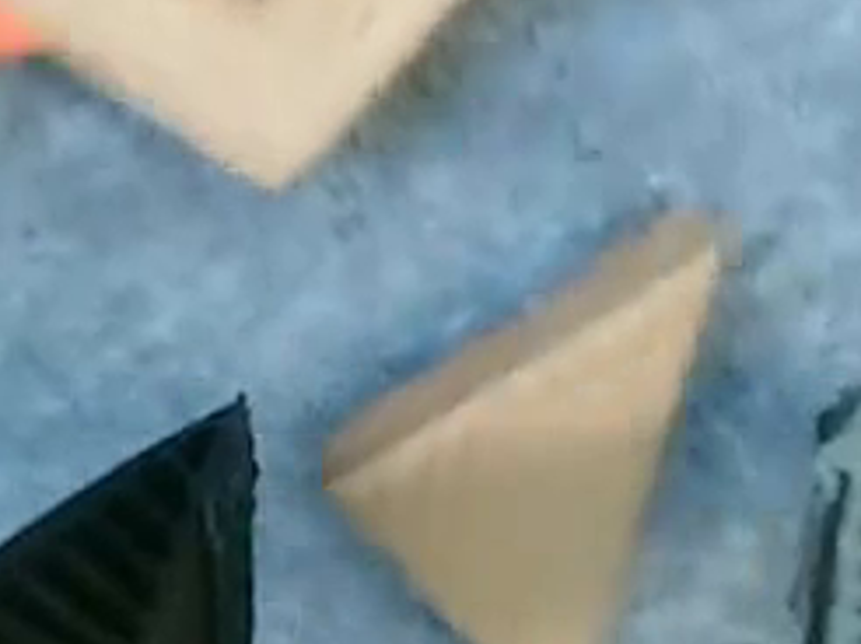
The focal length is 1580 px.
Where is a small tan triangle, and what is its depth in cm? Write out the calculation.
Position in the image: (533, 484)
Endpoints: (380, 397), (657, 482)
Span in pixels = sqrt((657 - 380)**2 + (482 - 397)**2) = 290 px
Real span ~ 2.2 cm
Depth = focal length * real span / span in pixels = 1580 * 2.2 / 290 = 12.0 cm
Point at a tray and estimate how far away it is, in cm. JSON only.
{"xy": [285, 54], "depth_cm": 10.0}
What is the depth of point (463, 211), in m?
0.115
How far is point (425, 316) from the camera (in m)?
0.119
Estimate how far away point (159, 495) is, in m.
0.114
